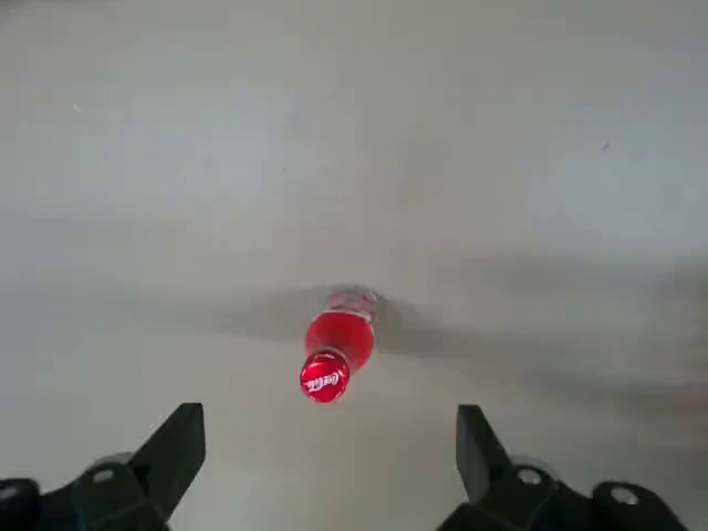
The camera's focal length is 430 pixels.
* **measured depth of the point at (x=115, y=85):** 42.1 cm
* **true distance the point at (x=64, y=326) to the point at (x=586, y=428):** 56.2 cm
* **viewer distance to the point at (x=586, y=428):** 43.7 cm
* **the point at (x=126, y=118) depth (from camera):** 42.5 cm
